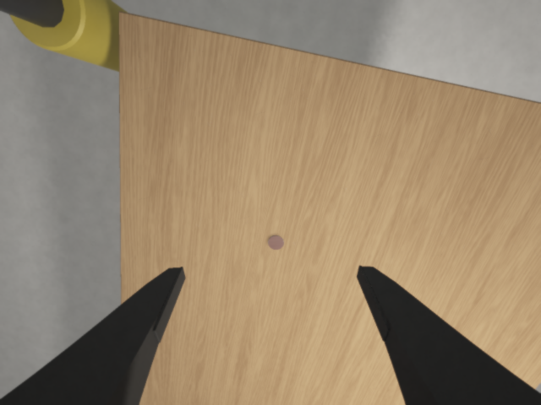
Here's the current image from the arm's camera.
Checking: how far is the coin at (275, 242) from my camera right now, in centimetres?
It's roughly 36.9 centimetres from the lens.
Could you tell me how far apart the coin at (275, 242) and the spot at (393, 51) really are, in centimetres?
Around 107.9 centimetres.
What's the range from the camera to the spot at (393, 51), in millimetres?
1013 millimetres from the camera.
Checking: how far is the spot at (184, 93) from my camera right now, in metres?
It's 0.308 metres away.
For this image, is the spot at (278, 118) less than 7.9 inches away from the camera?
no
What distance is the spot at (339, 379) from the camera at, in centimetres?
I'd say 46.1 centimetres.
